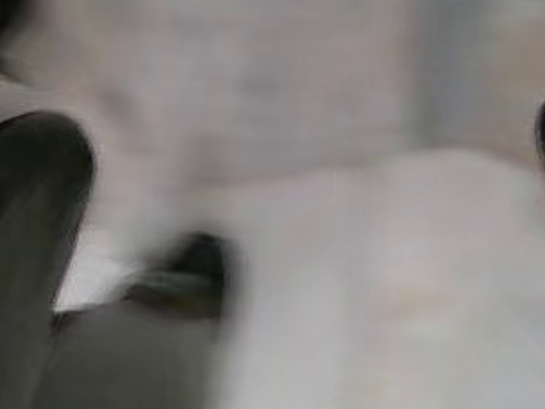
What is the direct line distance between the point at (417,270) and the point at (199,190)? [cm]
20.2 centimetres
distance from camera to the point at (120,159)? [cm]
61.8 centimetres
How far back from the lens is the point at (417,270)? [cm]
64.6 centimetres
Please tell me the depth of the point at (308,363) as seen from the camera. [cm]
64.8 centimetres
